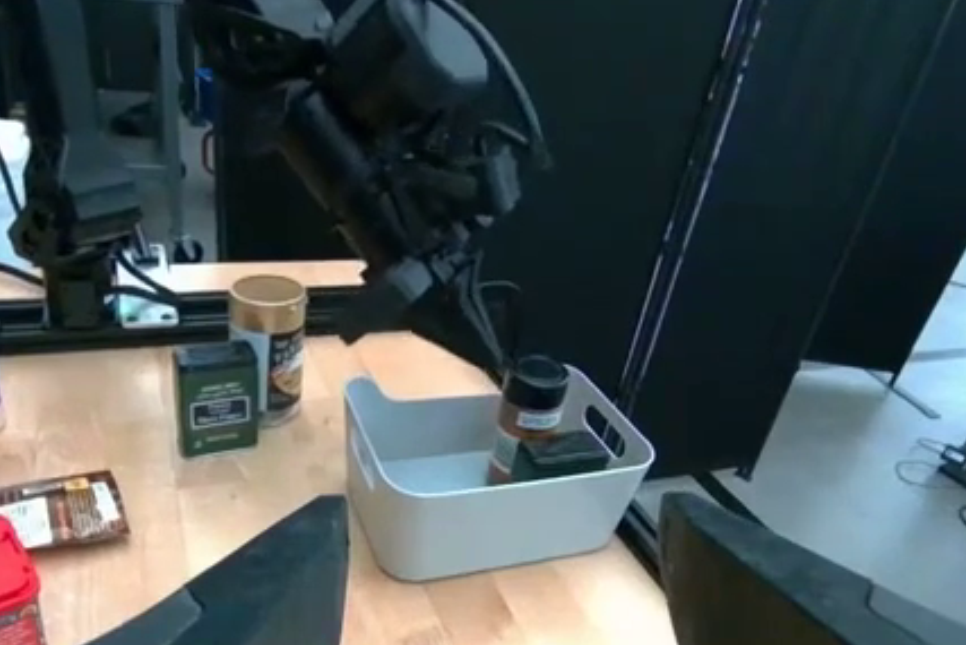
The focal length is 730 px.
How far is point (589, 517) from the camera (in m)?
0.51
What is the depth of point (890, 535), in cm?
199.3
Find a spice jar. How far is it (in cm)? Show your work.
Location: (532, 394)
Endpoints: (498, 416), (558, 426)
Size in the image = √((558 − 498)² + (426 − 416)²) = 61 px
Actual size ≈ 4.2 cm
Depth = focal length × actual size / size in the image = 730 × 4.2 / 61 = 50.3 cm
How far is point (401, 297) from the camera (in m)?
0.39
